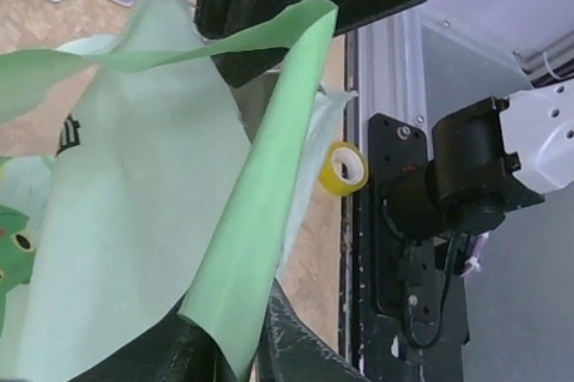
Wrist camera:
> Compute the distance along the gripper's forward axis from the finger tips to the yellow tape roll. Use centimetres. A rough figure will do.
28
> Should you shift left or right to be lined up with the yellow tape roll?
right
